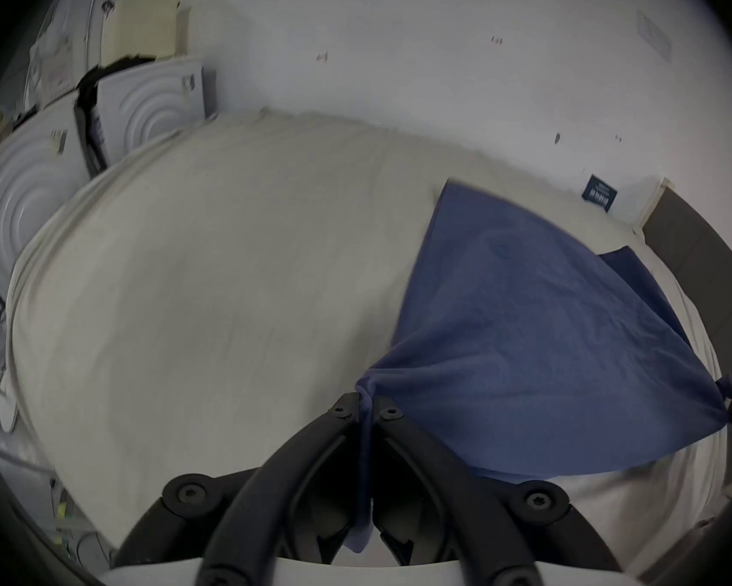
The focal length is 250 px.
[INFO] the surface at (519, 327) z distance from camera (centimeters): 20.8
[INFO] the surface at (306, 202) camera distance (centimeters): 30.3
[INFO] less depth (the surface at (356, 299) vs the surface at (432, 85)): surface at (356, 299)
[INFO] nearest pick (the surface at (475, 177), the surface at (228, 317)): surface at (228, 317)
[INFO] sensor-to-surface at (396, 350) distance (centimeters): 17.5
[INFO] 3D distance between the surface at (356, 299) and the surface at (475, 177) (centimeters): 45.8
[INFO] Euclidean the surface at (519, 327)–the surface at (228, 317) (centimeters): 26.6
